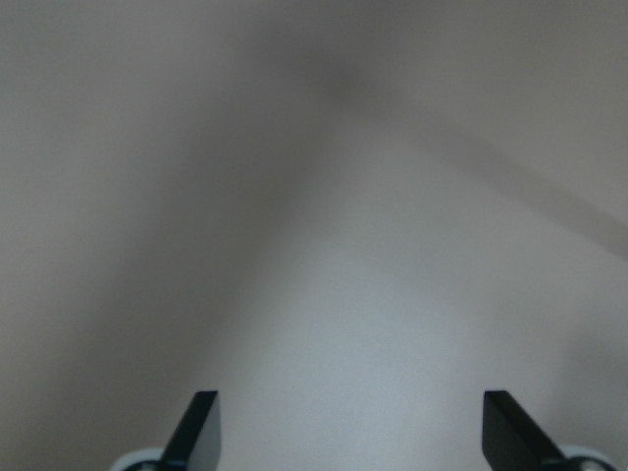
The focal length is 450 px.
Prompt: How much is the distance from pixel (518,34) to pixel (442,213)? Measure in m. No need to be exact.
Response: 0.20 metres

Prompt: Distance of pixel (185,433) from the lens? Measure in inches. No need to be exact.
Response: 5 inches

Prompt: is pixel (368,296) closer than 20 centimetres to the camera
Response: No

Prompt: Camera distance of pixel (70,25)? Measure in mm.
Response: 390 millimetres

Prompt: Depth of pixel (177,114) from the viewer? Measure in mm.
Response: 399 millimetres

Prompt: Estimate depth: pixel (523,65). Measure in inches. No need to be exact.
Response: 18 inches

